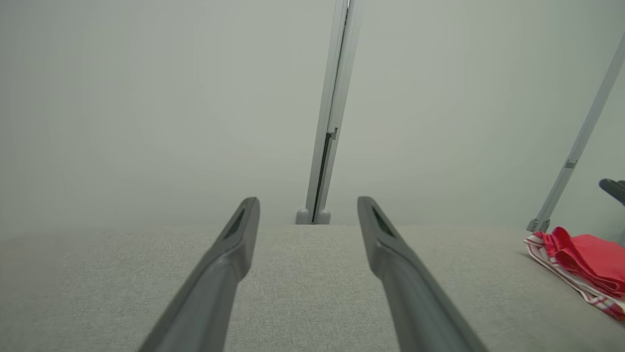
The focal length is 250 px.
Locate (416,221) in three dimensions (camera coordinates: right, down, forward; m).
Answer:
(0.377, 0.165, 0.890)

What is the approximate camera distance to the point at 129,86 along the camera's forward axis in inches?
22.28

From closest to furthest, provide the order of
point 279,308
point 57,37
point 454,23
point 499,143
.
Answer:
point 279,308 < point 57,37 < point 454,23 < point 499,143

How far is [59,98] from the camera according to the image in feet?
1.769

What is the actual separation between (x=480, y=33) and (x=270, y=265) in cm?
83.6

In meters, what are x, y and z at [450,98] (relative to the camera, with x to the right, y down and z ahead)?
(0.416, -0.234, 0.748)

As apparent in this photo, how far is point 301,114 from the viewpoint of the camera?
675 mm

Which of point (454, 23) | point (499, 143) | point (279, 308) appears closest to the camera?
point (279, 308)

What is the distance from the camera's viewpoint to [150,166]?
63.5 cm

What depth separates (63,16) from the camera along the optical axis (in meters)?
0.492

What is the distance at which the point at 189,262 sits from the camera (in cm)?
30.4

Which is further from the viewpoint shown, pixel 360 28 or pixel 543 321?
pixel 360 28

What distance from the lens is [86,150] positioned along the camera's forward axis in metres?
0.588

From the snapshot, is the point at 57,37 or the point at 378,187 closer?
the point at 57,37

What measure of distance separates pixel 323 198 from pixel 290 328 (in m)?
0.555

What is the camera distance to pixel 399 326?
6.4cm

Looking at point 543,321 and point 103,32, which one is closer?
point 543,321

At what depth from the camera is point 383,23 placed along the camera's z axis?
2.092 feet

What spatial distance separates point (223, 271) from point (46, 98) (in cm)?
76.4

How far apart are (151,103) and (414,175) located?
30.45 inches

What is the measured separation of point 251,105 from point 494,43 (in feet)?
2.369

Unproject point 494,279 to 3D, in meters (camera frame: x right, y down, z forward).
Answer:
(0.266, 0.152, 0.347)

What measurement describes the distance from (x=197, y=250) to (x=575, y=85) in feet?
4.111
